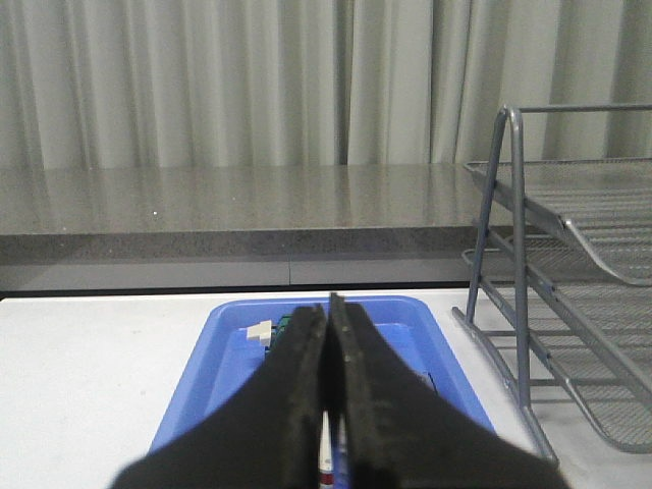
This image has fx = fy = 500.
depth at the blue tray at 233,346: 577 millimetres
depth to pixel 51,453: 415 millimetres
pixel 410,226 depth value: 715 millimetres
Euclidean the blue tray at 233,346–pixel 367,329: 502 millimetres
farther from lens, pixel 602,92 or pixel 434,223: pixel 602,92
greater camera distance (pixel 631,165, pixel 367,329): pixel 631,165
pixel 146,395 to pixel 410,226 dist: 405 millimetres
